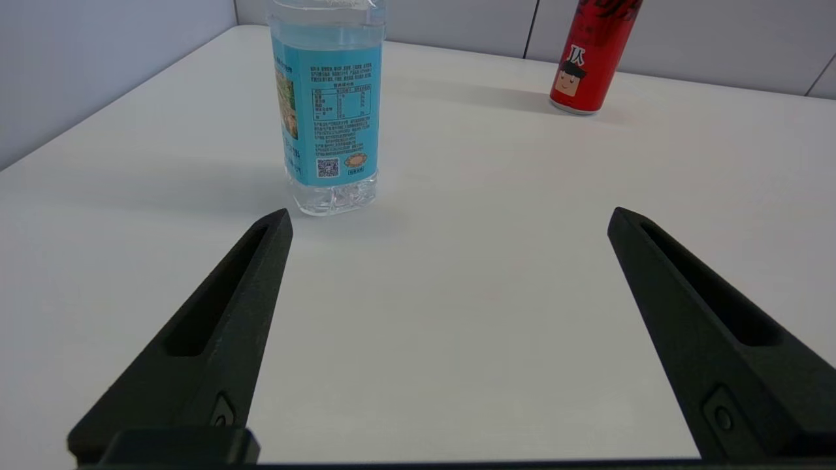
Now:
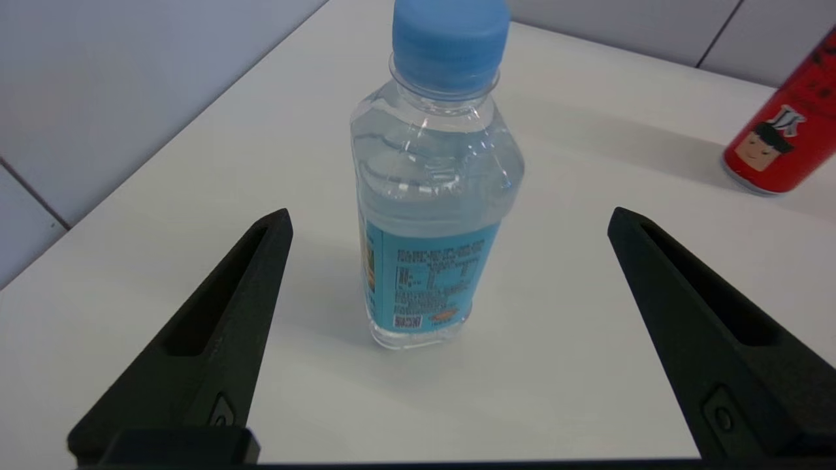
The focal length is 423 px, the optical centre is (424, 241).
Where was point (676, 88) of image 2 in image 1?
[511, 69]
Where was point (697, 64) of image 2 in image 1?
[523, 55]
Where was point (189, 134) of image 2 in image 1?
[105, 114]
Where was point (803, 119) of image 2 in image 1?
[584, 50]
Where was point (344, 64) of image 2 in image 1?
[243, 68]
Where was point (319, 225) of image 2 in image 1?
[241, 156]
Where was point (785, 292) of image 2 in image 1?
[607, 159]
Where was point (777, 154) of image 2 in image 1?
[578, 80]
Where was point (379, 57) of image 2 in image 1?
hidden
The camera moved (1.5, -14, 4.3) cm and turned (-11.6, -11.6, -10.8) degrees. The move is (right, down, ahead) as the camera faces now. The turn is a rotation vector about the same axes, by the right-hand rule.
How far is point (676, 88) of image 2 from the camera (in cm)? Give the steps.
Same point in image 1: (511, 69)
Lens distortion: small
Without the rotation = (511, 69) rotated by (11.6, 11.6, 10.8) degrees = (669, -27)
Parallax in y = -27 - 88 = -115 px
Pixels from centre = -27 - 241 = -268 px
Depth = (focal length * move down - pixels from centre * move ahead) / parallax = (423 * (-14) - (-268) * 4.3) / (-115) = (-5922 - (-1152.4)) / (-115) = -4769.6 / (-115) = 41.5 cm
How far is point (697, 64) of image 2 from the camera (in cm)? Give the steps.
Same point in image 1: (523, 55)
Lens distortion: small
Without the rotation = (523, 55) rotated by (11.6, 11.6, 10.8) degrees = (689, -45)
Parallax in y = -45 - 64 = -109 px
Pixels from centre = -45 - 241 = -286 px
Depth = (focal length * move down - pixels from centre * move ahead) / parallax = (423 * (-14) - (-286) * 4.3) / (-109) = (-5922 - (-1229.8)) / (-109) = -4692.2 / (-109) = 43.0 cm
